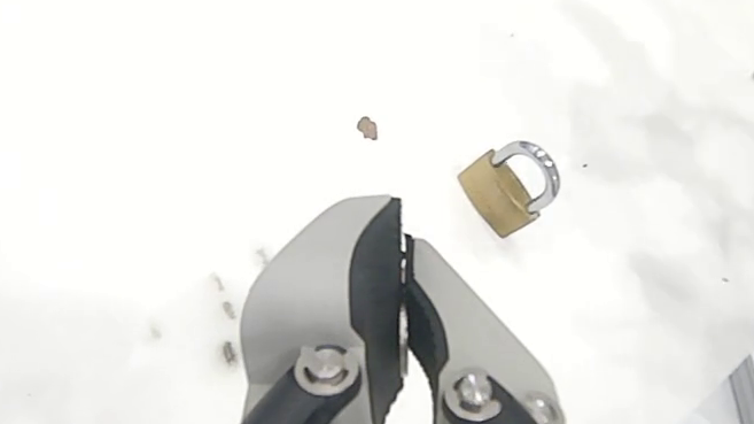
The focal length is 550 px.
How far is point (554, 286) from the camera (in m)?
0.324
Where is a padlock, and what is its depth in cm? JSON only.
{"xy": [511, 190], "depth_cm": 28.9}
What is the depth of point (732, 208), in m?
0.406
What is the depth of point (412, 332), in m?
0.120
